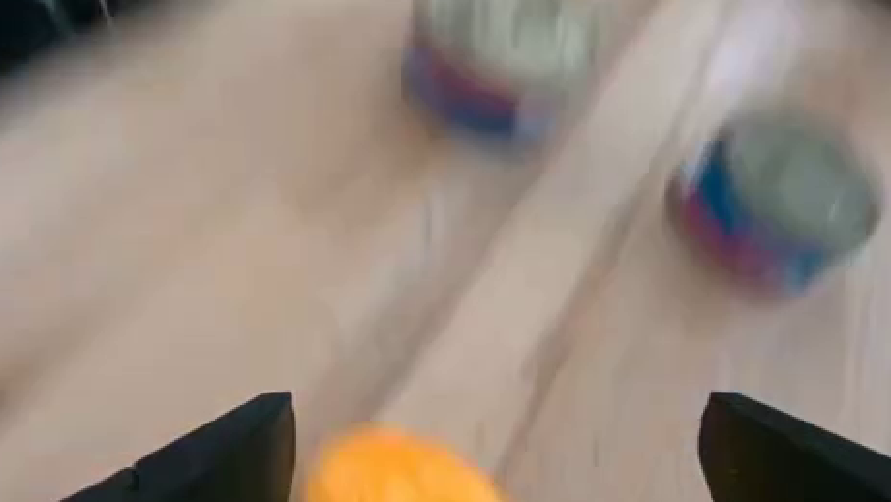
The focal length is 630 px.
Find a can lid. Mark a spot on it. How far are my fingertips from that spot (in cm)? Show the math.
Where the fingertips would meet: pixel (497, 414), depth ≈ 10.9 cm
Can lid: pixel (804, 187), depth ≈ 27.5 cm
Forward = object depth - fingertip depth = 27.5 - 10.9 = 16.6 cm
Right of the fingertips ≈ 15.2 cm
Down from the fingertips ≈ -7.2 cm
Straight-line distance = √(forward² + right² + down²) = √(16.6² + 15.2² + (-7.2)²) = 23.6 cm
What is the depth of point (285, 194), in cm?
25.4
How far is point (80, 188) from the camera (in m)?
0.232
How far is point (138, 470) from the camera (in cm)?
7.4
